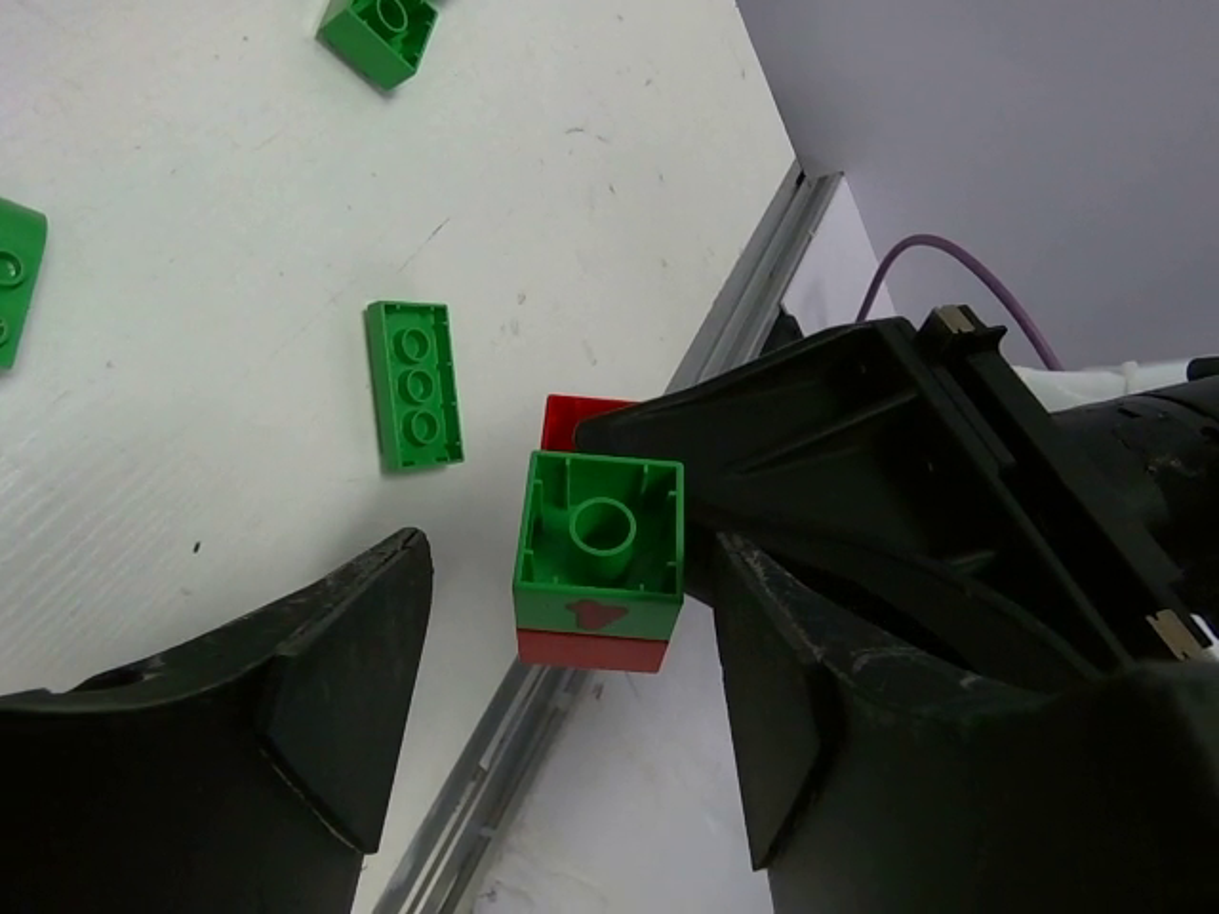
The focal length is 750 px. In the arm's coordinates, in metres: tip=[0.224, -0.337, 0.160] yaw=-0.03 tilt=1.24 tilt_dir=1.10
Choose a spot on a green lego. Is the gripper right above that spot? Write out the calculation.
Green lego: pixel (600, 543)
Going straight down, the gripper lands at: (568, 548)
Offset right in the picture ≈ 0.009 m
Offset up in the picture ≈ 0.001 m
Picture right, in the arm's axes = (cos(yaw), sin(yaw)) = (cos(-0.03), sin(-0.03)) = (1.000, -0.030)
Picture up, in the arm's axes = (-sin(yaw), cos(yaw)) = (0.030, 1.000)
Move = offset right * picture right + offset up * picture up = 0.009 * (1.000, -0.030) + 0.001 * (0.030, 1.000) = (0.009, 0.001) m
Goal = tip + move = (0.224, -0.337) + (0.009, 0.001) = (0.233, -0.336) m
Length of the move = sqrt(0.009^2 + 0.001^2) = 0.009 m
Lined up (within 0.02 m)? 0.009 < 0.02, so yes
